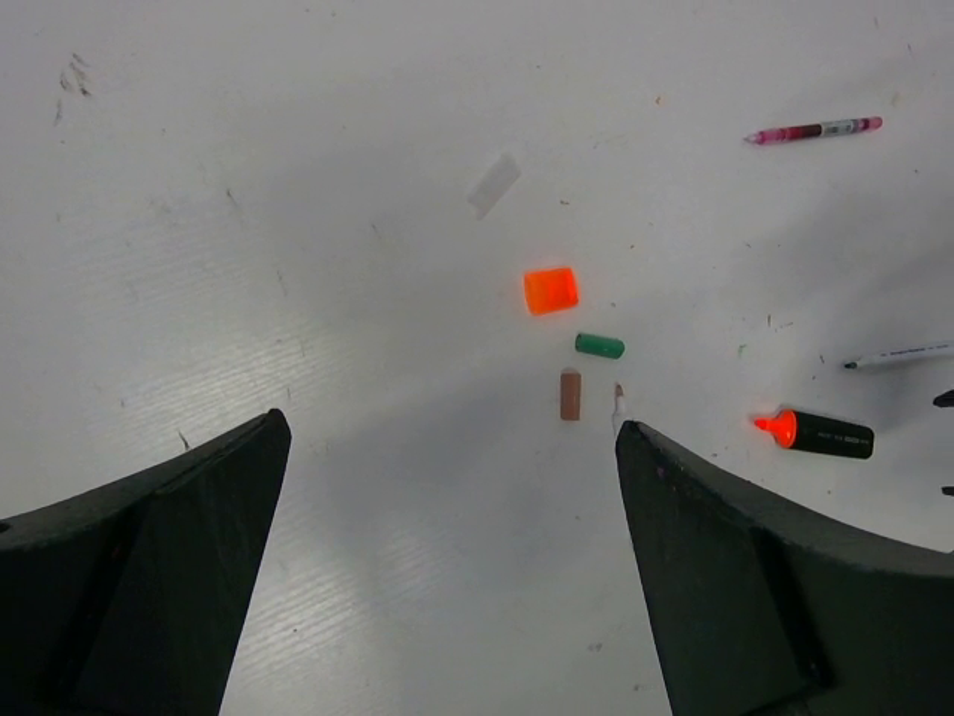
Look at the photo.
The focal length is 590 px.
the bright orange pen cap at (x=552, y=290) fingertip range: 9.7in
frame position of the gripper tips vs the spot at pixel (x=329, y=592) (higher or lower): higher
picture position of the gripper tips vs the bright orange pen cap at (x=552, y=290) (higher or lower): lower
